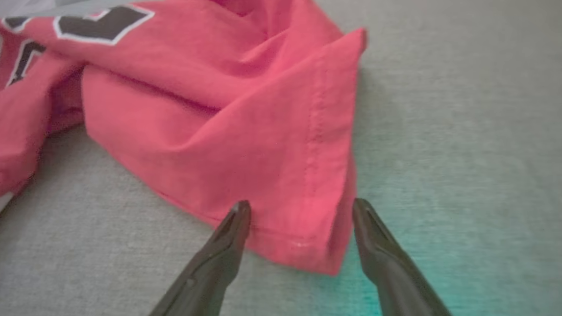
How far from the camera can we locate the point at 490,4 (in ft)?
0.63

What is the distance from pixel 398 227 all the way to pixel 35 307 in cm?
16.8

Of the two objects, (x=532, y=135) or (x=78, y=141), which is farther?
(x=78, y=141)

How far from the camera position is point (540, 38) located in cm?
16.4

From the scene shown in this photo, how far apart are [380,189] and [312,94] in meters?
0.05

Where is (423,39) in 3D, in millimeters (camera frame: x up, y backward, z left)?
(80, -172, -96)

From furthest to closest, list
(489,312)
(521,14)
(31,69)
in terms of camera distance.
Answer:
(521,14), (31,69), (489,312)

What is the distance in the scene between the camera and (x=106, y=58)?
132 millimetres

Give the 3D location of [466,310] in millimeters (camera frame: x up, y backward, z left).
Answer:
(-58, -85, -71)

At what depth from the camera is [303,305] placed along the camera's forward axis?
94mm

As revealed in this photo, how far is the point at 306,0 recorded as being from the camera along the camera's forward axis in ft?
0.49

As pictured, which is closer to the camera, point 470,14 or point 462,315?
point 462,315

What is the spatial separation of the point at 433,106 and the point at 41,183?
0.729 ft

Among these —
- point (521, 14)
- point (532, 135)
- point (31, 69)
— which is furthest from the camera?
point (521, 14)

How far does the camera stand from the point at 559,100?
0.429ft

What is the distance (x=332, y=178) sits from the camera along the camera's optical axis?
3.85 inches

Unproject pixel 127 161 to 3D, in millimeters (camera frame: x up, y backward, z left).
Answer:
(-2, -121, 71)

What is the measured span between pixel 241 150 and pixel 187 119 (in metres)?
0.04

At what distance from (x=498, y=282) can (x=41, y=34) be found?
245 millimetres

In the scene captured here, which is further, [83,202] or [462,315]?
[83,202]

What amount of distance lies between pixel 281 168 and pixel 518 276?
0.347 ft

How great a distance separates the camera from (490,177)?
111mm

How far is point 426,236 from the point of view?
0.330 feet
